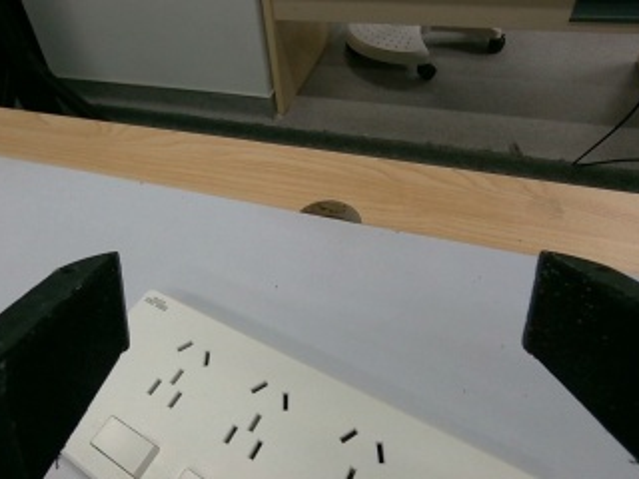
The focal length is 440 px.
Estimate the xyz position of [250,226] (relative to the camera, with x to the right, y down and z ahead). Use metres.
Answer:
(-0.048, -0.009, 0.298)

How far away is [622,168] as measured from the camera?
1.277 m

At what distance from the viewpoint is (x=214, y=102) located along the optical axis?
154.7 cm

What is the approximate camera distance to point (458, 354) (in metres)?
0.230

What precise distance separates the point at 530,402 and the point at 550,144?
1347 millimetres

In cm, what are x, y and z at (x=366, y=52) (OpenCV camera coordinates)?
(17.8, -71.8, 168.4)

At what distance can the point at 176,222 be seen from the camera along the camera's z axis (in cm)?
30.3

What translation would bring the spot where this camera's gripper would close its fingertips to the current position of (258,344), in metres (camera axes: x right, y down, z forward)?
(-0.029, 0.044, 0.096)

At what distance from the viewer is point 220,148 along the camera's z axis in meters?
0.399

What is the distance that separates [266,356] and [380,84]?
5.260 feet

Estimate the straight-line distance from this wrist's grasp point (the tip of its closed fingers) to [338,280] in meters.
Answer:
0.153

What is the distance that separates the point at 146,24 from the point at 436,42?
45.93 inches

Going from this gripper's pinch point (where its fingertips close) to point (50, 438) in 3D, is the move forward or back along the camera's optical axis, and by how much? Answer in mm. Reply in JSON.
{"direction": "back", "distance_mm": 49}

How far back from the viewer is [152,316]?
0.222 meters

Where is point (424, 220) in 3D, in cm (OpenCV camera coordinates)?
(7.6, -1.4, 32.5)

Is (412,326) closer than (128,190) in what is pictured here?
Yes

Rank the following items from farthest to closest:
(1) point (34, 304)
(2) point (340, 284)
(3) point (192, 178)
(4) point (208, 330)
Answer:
(3) point (192, 178) → (2) point (340, 284) → (4) point (208, 330) → (1) point (34, 304)

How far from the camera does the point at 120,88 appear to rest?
1.586m

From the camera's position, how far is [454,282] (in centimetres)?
26.0

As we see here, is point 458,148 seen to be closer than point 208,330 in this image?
No

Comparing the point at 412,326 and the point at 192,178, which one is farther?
the point at 192,178

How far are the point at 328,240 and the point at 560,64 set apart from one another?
5.839 ft

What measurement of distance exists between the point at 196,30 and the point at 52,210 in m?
1.239

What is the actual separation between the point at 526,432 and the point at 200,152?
0.326 m

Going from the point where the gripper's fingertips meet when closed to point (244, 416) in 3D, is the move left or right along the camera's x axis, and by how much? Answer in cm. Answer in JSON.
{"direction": "left", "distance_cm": 3.2}

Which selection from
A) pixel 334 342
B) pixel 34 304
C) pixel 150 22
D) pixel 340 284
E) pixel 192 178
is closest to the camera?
pixel 34 304

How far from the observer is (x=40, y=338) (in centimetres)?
6.2
